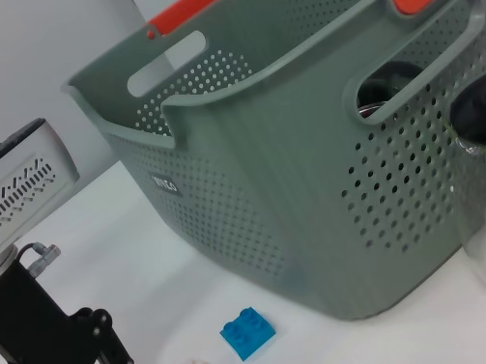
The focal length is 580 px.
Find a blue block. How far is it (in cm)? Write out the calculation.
Pixel: (246, 332)
Opposite edges: (231, 346), (266, 317)
Apparent size = √((266 − 231)² + (346 − 317)²) = 45 px
Actual size ≈ 3.3 cm
Depth = focal length × actual size ÷ apparent size = 580 × 3.3 ÷ 45 = 42.5 cm
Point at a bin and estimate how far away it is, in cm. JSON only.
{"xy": [270, 161], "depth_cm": 33.8}
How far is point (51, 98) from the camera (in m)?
0.869
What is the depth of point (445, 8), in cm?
35.5
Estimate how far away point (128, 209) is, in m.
0.730
